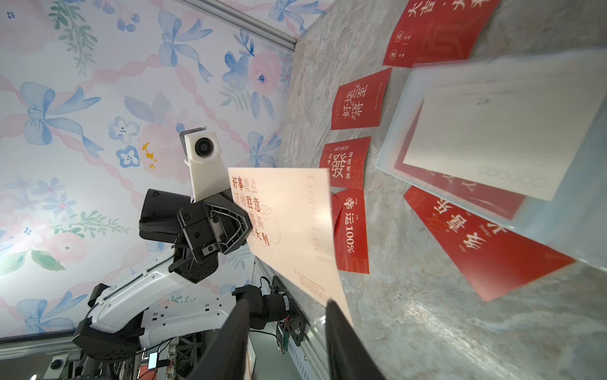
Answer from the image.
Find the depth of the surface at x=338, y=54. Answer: Somewhere near 0.51 meters.
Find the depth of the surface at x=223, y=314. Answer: Somewhere near 0.49 meters.
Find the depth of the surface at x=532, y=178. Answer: Somewhere near 0.19 meters.
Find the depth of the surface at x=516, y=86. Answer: Somewhere near 0.21 meters.
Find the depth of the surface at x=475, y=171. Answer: Somewhere near 0.22 meters.
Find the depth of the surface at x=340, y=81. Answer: Somewhere near 0.49 meters.
